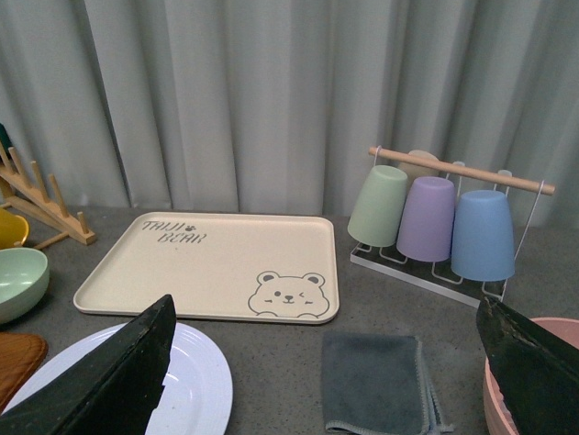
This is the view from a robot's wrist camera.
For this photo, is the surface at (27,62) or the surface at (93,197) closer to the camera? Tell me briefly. The surface at (27,62) is in front.
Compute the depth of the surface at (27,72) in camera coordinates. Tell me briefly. Approximately 636 mm.
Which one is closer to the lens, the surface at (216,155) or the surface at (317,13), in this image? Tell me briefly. That's the surface at (317,13).
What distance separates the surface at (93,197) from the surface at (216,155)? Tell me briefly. Around 294 mm.
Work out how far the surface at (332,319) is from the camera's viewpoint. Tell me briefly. Roughly 506 mm.
